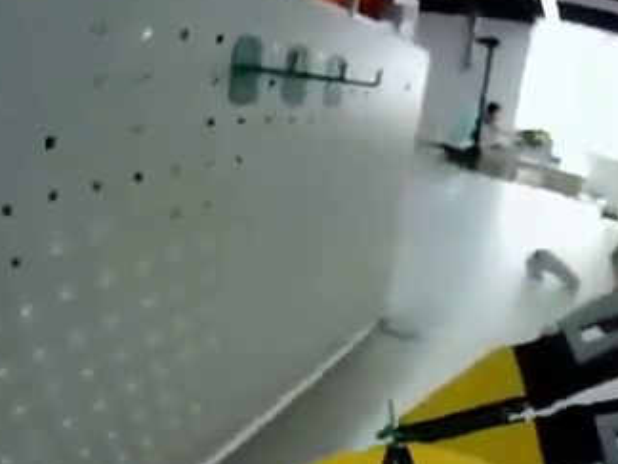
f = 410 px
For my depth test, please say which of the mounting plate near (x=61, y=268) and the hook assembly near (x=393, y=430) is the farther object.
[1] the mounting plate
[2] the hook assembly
[1] the mounting plate
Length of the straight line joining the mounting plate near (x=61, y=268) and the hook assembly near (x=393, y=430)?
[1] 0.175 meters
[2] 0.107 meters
[1] 0.175 meters
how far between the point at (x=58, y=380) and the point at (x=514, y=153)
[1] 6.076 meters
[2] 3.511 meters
[2] 3.511 meters
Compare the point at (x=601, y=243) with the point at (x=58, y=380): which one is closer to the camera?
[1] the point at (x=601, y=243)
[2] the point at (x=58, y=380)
[2] the point at (x=58, y=380)
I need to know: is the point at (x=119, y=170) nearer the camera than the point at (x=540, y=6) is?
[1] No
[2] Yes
[2] Yes
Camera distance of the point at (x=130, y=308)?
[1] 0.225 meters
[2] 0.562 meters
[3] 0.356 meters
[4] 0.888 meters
[1] 0.225 meters
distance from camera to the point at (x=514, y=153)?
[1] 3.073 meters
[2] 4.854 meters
[1] 3.073 meters
